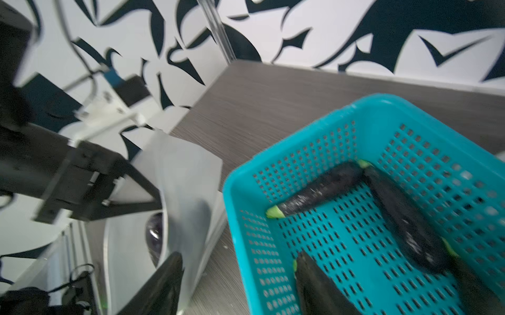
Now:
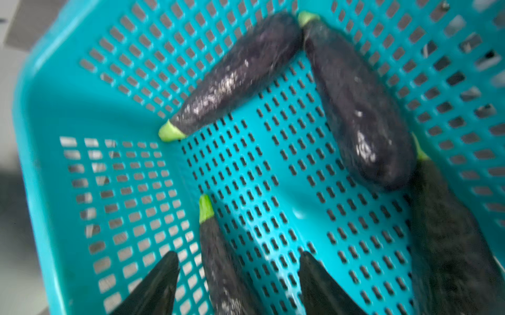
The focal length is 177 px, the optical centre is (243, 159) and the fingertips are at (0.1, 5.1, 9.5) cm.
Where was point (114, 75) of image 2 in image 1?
[261, 180]
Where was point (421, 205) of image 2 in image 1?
[463, 288]
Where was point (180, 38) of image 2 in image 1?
[296, 167]
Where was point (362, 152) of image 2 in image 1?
[412, 244]
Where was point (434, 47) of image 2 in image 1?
[447, 190]
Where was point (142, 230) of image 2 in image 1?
[264, 271]
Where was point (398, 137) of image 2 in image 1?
[432, 239]
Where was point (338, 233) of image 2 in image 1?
[406, 306]
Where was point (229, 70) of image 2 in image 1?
[323, 186]
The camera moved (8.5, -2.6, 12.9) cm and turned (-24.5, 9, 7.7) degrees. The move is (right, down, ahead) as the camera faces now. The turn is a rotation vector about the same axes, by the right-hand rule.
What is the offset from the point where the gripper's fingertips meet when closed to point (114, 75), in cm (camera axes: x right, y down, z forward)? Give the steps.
Match in image 1: (261, 180)
Lens distortion: small
Without the rotation = (261, 180) rotated by (24.5, -9, -7.7) degrees = (230, 102)
Parallax in x = 230 − 114 = 116 px
Pixels from centre = 230 − 243 = -13 px
Depth = (focal length × move right − pixels from centre × move ahead) / parallax = (177 × 8.5 − (-13) × 12.9) / 116 = (1504.5 − (-167.7)) / 116 = 1672.2 / 116 = 14.4 cm
Right of the camera ≈ -10.5 cm
Down from the camera ≈ -6.4 cm
From the fingertips = (right, down, depth) − fingertips = (-10.5, -6.4, 14.4) − (0.1, 5.1, 9.5) = (-10.6, -11.5, 4.9) cm
Between the fingers? no
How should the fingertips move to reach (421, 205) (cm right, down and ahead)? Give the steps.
Match in image 1: (463, 288)
Lens distortion: small, but non-square pixels can throw off triangulation
Estimated depth ≈ 11.3 cm
Right of the camera ≈ 11.5 cm
Down from the camera ≈ 2.8 cm
From the fingertips = (right, down, depth) − fingertips = (11.5, 2.8, 11.3) − (0.1, 5.1, 9.5) = (11.4, -2.3, 1.8) cm
Between the fingers? no
